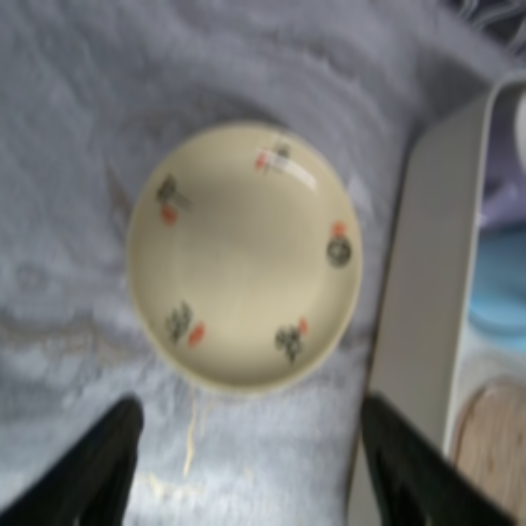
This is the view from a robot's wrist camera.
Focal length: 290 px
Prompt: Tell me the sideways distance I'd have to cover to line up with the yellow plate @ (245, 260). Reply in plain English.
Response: Compared with the fingertips, the yellow plate @ (245, 260) sits off to the side by 3 millimetres left.

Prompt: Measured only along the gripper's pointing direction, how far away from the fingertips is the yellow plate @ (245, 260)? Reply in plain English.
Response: In the gripper's forward direction, the gap from the tips to the yellow plate @ (245, 260) measures 104 millimetres.

